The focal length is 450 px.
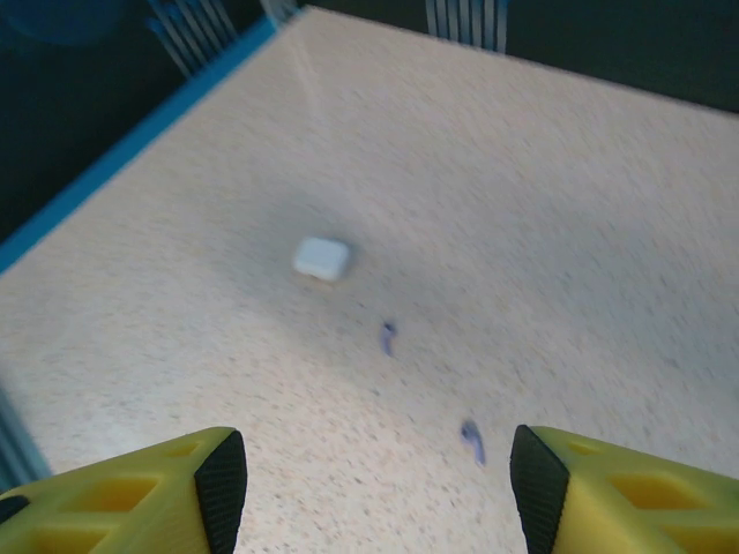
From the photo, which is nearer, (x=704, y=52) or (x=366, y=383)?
(x=366, y=383)

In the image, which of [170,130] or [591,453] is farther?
[170,130]

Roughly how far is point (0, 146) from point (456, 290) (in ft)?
2.087

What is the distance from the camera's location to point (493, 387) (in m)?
0.383

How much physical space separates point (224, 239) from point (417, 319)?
0.261 meters

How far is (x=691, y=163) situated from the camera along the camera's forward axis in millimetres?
447

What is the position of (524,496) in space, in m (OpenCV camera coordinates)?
(0.029, 0.041, 0.086)

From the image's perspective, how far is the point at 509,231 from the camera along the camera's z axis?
0.456 metres

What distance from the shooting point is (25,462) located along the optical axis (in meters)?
0.451

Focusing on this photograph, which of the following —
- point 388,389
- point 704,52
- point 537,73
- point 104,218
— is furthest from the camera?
point 104,218

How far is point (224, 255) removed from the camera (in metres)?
0.529

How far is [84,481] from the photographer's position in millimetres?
67

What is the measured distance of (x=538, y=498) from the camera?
7.9 centimetres

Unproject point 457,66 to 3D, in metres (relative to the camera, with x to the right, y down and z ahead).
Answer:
(0.116, -0.288, 0.601)

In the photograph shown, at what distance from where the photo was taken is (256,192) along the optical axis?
570 millimetres

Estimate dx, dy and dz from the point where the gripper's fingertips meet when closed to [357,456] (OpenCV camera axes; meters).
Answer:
(-0.013, 0.113, 0.288)

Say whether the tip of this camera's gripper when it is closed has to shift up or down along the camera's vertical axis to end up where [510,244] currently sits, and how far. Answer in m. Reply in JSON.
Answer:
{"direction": "up", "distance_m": 0.072}

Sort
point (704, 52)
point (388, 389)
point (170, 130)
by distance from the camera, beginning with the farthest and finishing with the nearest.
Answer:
1. point (170, 130)
2. point (704, 52)
3. point (388, 389)

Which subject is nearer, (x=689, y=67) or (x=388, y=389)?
(x=388, y=389)

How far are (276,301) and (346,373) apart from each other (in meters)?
0.116

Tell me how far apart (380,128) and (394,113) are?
0.029 meters

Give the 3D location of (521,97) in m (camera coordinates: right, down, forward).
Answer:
(0.182, -0.224, 0.546)

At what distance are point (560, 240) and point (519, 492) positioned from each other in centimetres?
39.0

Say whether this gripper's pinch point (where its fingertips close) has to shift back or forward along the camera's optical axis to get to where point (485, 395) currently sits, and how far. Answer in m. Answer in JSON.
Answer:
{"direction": "forward", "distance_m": 0.289}

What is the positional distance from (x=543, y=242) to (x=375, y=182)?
0.661 ft

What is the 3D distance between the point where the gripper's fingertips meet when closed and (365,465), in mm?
307

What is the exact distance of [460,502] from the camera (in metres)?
0.346
